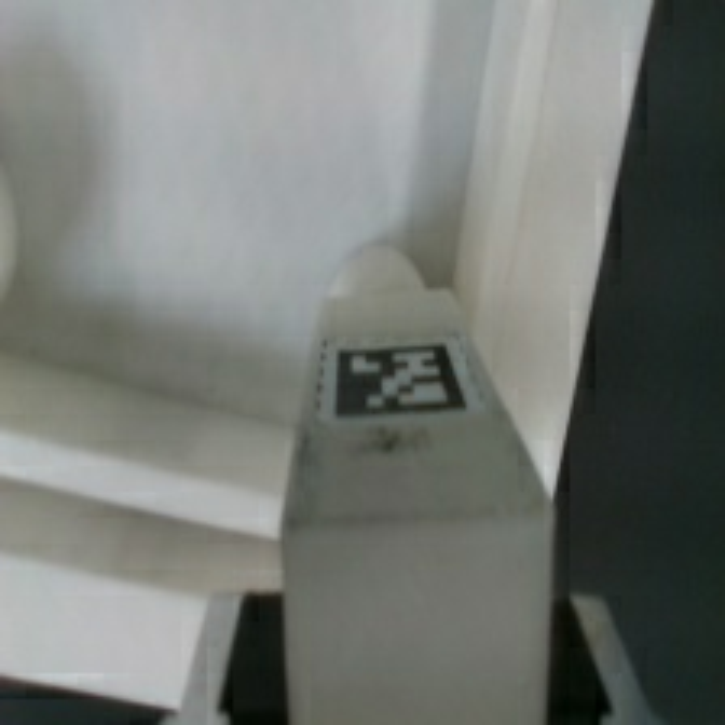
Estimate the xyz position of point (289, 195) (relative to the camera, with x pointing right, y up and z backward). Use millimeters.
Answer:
(-21, 25, -139)

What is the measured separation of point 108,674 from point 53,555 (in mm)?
23

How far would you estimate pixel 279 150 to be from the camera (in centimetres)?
13.7

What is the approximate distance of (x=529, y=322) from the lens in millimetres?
124

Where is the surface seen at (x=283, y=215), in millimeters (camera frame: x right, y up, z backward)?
(-23, 22, -140)

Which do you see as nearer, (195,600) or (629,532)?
(195,600)

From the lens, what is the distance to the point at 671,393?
0.161 m

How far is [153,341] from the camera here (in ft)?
0.473

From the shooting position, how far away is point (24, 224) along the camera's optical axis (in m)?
0.136

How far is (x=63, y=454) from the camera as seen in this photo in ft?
0.404

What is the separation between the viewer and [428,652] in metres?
0.063

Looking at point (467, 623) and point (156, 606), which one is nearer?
point (467, 623)

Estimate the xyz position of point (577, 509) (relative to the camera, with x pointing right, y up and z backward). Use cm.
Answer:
(6.8, -2.8, -16.7)

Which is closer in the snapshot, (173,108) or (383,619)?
(383,619)

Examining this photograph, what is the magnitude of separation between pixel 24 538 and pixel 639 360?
0.174 metres

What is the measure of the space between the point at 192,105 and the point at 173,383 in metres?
0.044

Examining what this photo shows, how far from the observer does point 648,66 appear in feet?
0.466

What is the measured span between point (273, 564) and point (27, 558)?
0.199 feet

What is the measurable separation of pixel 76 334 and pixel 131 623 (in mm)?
48

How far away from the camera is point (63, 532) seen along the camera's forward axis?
5.12 inches

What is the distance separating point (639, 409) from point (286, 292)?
112mm

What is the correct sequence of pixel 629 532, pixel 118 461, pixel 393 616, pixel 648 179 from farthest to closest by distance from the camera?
pixel 629 532 > pixel 648 179 > pixel 118 461 > pixel 393 616

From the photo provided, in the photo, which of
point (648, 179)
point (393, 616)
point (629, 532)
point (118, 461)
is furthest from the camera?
point (629, 532)
